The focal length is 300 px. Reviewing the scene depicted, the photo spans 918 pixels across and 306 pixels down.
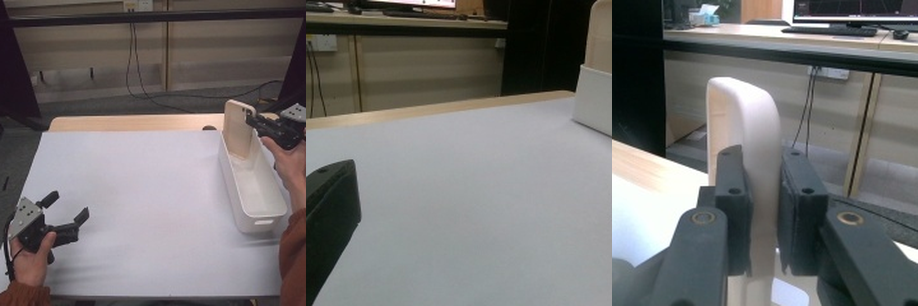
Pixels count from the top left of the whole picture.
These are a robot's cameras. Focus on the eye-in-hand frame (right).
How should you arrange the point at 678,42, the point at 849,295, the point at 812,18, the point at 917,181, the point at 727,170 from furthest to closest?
the point at 812,18
the point at 917,181
the point at 678,42
the point at 727,170
the point at 849,295

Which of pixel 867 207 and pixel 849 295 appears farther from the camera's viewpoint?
pixel 867 207

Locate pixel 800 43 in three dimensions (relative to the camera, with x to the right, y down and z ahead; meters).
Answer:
(0.144, -0.460, 1.277)

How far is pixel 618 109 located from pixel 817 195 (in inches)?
64.65

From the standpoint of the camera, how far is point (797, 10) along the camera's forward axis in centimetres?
160.1

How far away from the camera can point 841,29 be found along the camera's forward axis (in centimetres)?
143.6

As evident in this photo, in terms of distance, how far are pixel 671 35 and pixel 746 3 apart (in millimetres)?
3422

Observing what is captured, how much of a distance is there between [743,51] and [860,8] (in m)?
0.740

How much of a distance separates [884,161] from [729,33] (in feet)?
3.087

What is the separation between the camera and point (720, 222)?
6.8 centimetres

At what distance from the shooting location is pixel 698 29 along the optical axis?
5.415ft

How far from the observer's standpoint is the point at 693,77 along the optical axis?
1.632m

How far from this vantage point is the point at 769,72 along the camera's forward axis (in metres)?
1.417

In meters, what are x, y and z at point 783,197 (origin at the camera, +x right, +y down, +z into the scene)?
(0.005, 0.013, 0.087)

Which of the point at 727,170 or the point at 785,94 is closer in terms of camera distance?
the point at 727,170

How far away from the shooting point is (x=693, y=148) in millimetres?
1878

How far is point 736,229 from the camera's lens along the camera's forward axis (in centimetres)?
7.8
